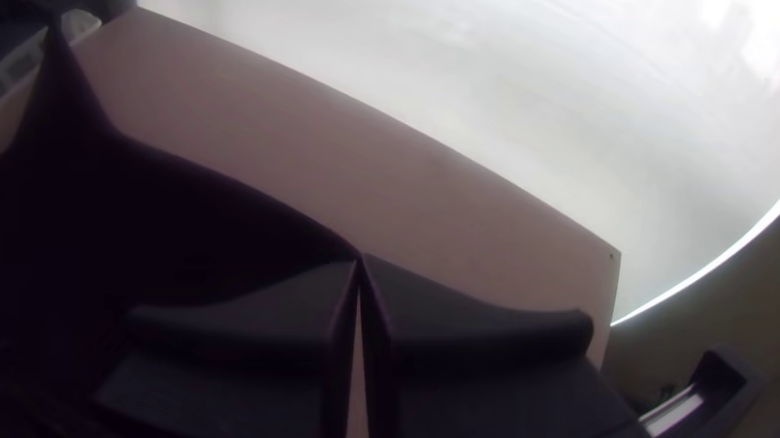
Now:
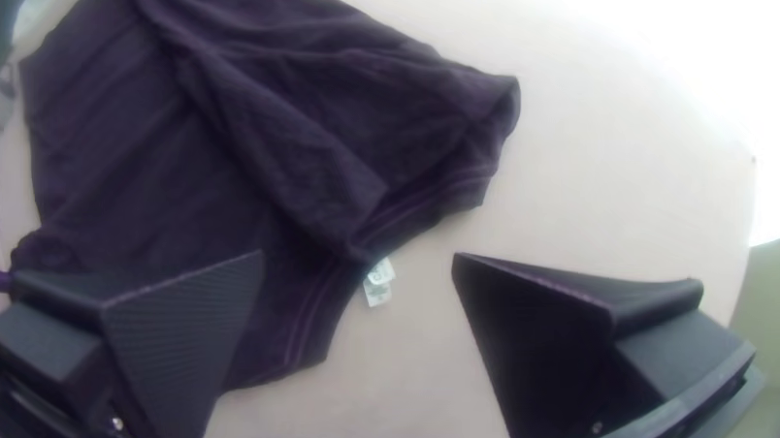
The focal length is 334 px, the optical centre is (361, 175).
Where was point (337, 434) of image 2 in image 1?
out of view
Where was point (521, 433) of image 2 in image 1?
on the gripper
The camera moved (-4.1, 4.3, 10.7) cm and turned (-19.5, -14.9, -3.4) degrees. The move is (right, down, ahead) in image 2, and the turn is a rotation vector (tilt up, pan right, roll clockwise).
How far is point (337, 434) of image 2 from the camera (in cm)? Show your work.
Same point in image 1: out of view, so can't triangulate
Depth ≈ 16.9 cm
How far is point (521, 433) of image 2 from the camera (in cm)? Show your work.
Same point in image 1: it moves with the camera, so can't triangulate
Depth ≈ 6.2 cm
